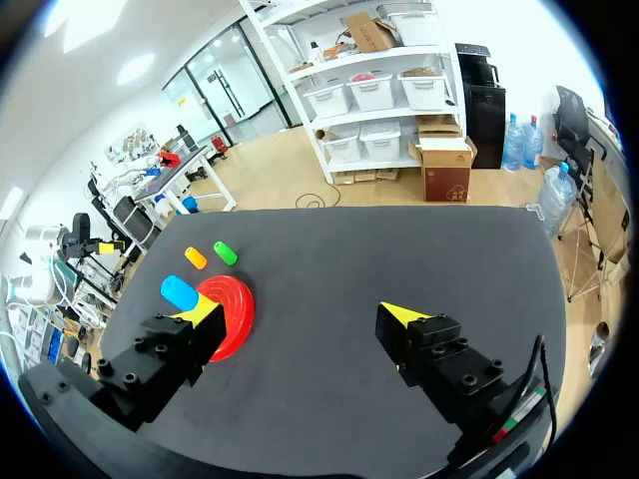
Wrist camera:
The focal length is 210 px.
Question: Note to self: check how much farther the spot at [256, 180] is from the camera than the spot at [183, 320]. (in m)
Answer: 2.361

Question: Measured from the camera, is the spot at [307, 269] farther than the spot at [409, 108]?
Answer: No.

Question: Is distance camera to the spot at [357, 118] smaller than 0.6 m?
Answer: No.

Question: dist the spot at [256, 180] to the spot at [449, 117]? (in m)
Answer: 2.127

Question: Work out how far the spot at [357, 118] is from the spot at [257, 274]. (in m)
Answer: 1.282

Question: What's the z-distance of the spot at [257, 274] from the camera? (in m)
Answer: 0.397

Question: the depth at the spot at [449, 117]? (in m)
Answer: 1.081

